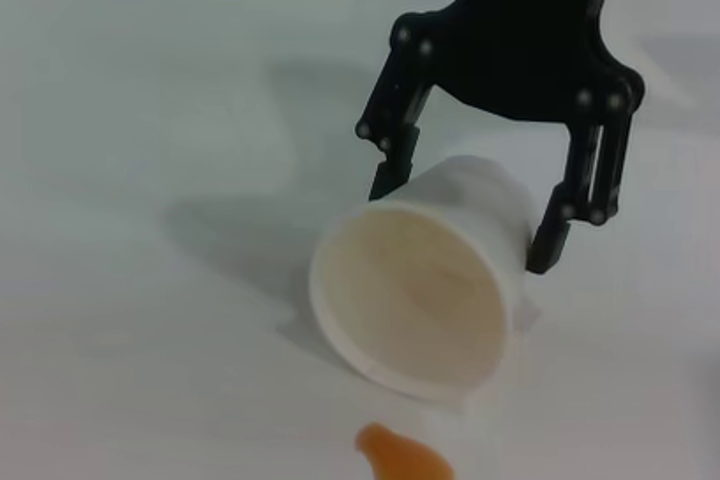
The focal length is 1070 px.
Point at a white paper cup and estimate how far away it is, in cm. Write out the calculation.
Pixel: (417, 277)
Endpoints: (318, 245), (520, 295)
Size in pixels = √((520 - 318)² + (295 - 245)²) = 208 px
True size ≈ 7.4 cm
Distance = focal length · true size / size in pixels = 1070 · 7.4 / 208 = 38.1 cm
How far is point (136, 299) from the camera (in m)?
0.418
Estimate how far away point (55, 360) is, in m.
0.385
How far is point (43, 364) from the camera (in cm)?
38.4
